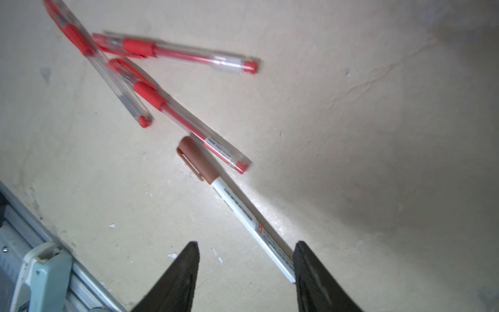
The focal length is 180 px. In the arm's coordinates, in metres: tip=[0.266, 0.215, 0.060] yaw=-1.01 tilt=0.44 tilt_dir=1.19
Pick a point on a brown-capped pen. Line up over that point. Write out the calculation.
Brown-capped pen: at (235, 205)
Spot straight below the gripper: (264, 213)
Offset right in the image ≈ -0.024 m
Offset up in the image ≈ 0.005 m
Image right, in the arm's axes = (cos(yaw), sin(yaw)) = (cos(-1.01), sin(-1.01)) = (0.532, -0.847)
Image up, in the arm's axes = (-sin(yaw), cos(yaw)) = (0.847, 0.532)
Move = offset right × image right + offset up × image up = -0.024 × (0.532, -0.847) + 0.005 × (0.847, 0.532) = (-0.009, 0.023) m
Target = tip + move = (0.266, 0.215) + (-0.009, 0.023) = (0.257, 0.238) m
Length of the move = √((-0.009)² + 0.023²) = 0.025 m
Lined up already (within 0.02 m)? 0.025 ≥ 0.02, so no
